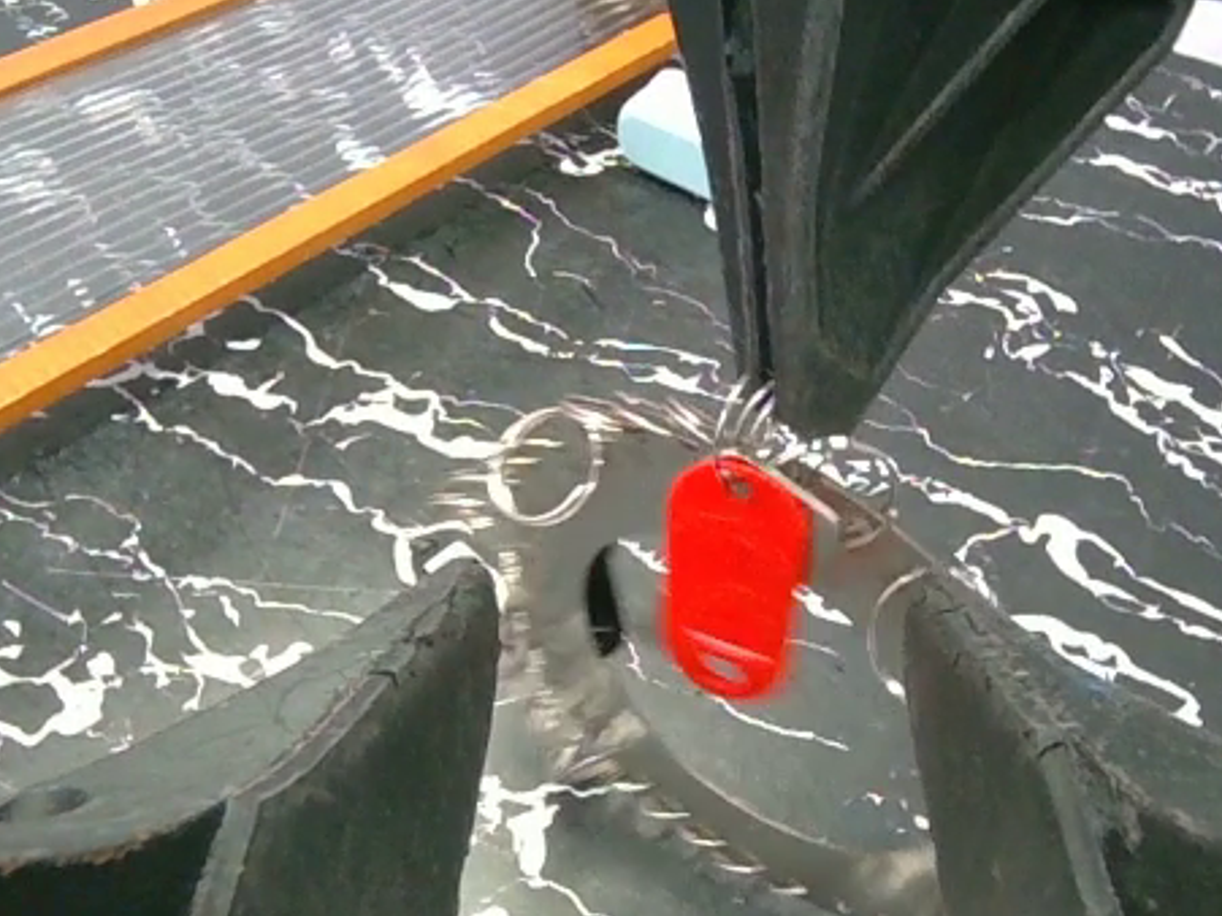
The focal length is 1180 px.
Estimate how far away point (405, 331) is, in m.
0.416
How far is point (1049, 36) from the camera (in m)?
0.163
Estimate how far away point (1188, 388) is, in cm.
42.3
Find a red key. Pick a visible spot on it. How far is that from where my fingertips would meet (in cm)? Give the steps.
Where the fingertips would meet: at (697, 585), depth: about 14.9 cm
Red key: at (732, 513), depth: about 17.7 cm
Forward = object depth - fingertip depth = 17.7 - 14.9 = 2.8 cm
Right of the fingertips: about 0.5 cm
Down from the fingertips: about -0.7 cm
Straight-line distance = sqrt(forward^2 + right^2 + down^2) = sqrt(2.8^2 + 0.5^2 + (-0.7)^2) = 2.9 cm
